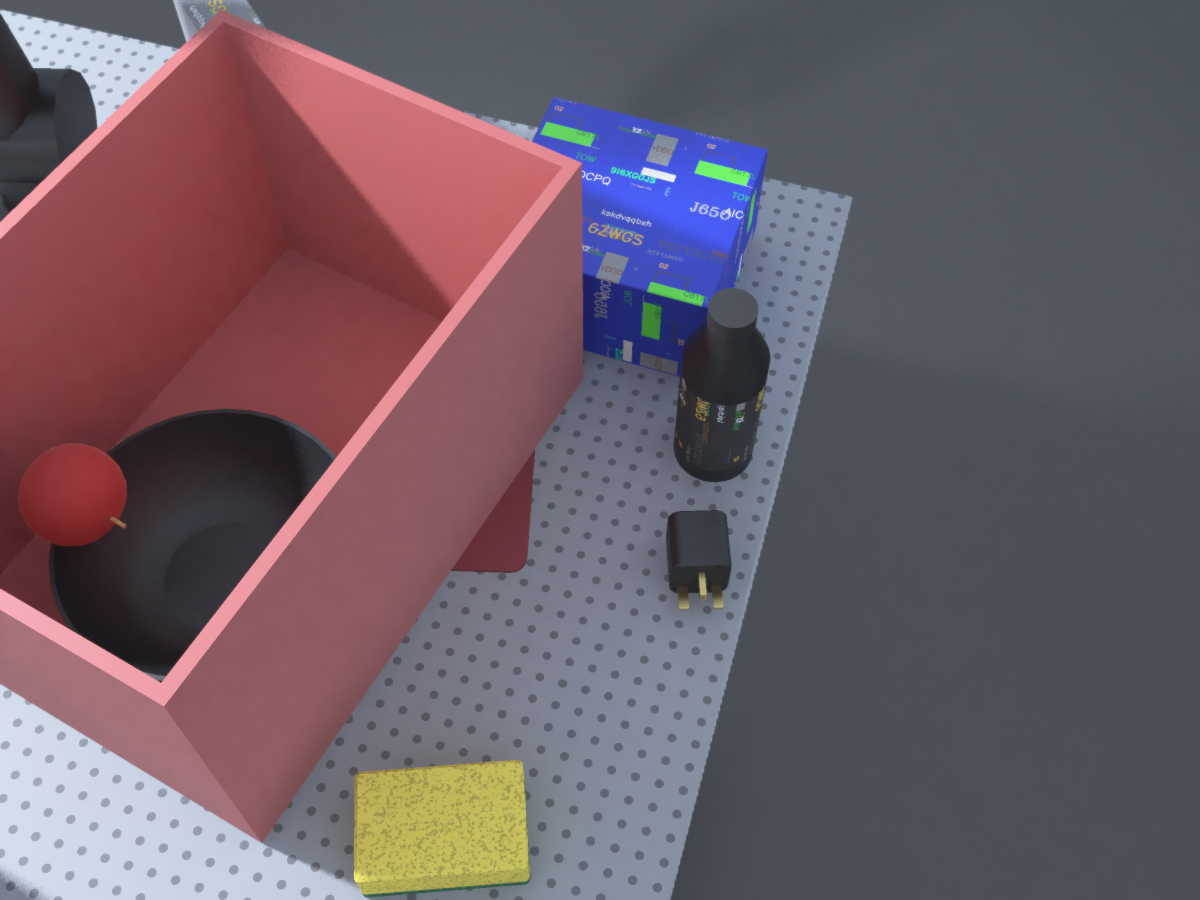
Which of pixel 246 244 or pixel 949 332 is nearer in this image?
pixel 246 244

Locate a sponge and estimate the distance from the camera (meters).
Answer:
(440, 828), 0.783 meters

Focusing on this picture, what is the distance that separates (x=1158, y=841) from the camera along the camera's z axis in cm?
149.4

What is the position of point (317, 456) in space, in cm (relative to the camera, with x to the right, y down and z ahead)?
(-18.2, 0.4, 89.2)

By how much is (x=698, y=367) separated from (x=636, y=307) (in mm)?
103

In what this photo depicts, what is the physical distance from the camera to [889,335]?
1.846 m

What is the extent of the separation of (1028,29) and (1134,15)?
6.90 inches

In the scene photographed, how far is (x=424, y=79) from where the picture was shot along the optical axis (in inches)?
82.29

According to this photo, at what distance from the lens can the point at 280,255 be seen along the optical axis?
1.038m

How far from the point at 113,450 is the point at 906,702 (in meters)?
0.998

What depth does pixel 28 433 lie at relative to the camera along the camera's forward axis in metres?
0.862

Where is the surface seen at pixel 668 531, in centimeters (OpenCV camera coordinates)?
(4.4, 5.2, 88.8)

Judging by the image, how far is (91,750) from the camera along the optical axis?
844mm

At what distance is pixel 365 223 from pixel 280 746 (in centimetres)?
37.2

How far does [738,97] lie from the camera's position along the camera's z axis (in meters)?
2.075

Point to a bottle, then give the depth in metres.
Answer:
(721, 389), 0.851 metres

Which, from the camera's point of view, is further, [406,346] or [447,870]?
[406,346]

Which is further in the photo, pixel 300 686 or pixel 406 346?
pixel 406 346

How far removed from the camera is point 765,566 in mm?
1664
